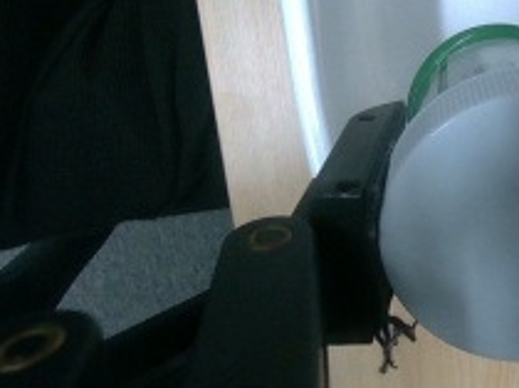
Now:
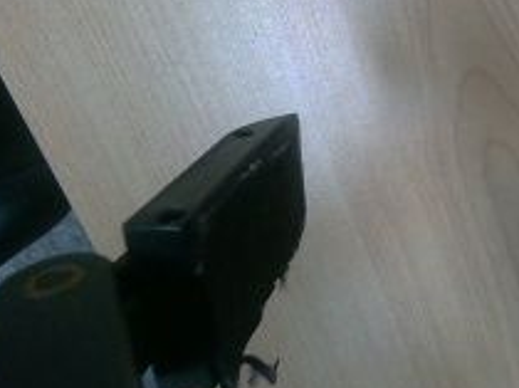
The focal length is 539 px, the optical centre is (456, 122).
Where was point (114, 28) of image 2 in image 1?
hidden
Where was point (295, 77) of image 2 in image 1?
hidden
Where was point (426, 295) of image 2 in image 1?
[420, 382]
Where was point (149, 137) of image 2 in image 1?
hidden
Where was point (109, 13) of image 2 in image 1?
hidden
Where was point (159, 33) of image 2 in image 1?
hidden
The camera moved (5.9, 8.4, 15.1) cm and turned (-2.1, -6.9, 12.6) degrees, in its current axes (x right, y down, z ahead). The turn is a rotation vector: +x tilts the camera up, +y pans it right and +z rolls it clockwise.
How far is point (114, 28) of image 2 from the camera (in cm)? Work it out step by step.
In image 1: hidden, so can't triangulate
Depth ≈ 14.5 cm
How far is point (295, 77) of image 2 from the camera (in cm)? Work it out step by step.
In image 1: hidden, so can't triangulate
Depth ≈ 14.9 cm
